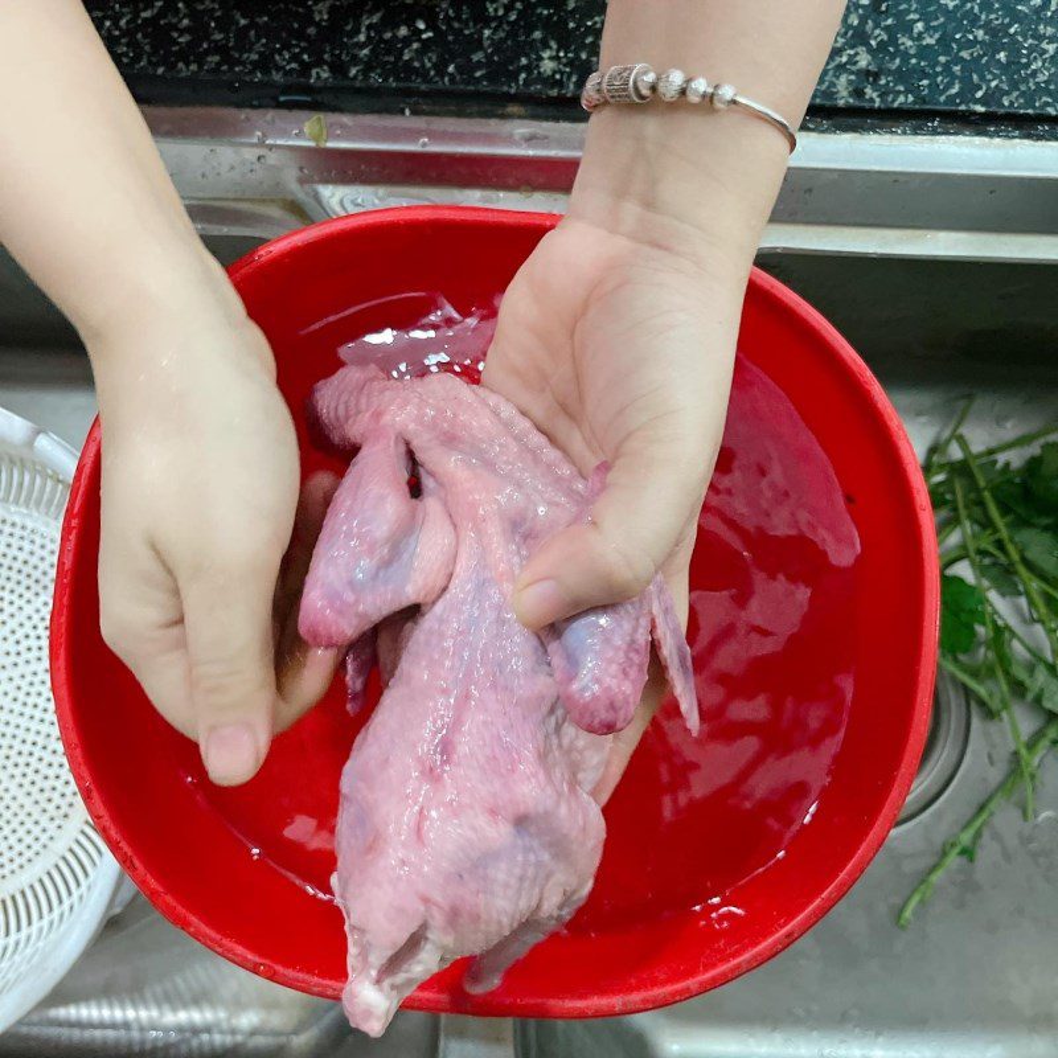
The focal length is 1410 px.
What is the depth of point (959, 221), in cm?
48.2
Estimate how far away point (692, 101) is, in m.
0.406
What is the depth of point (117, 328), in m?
0.370
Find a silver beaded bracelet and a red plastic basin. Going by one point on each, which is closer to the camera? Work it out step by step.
Silver beaded bracelet: pixel (671, 91), depth ≈ 40.7 cm
Red plastic basin: pixel (680, 803), depth ≈ 45.5 cm
Comparison: 40.7 < 45.5
Answer: silver beaded bracelet
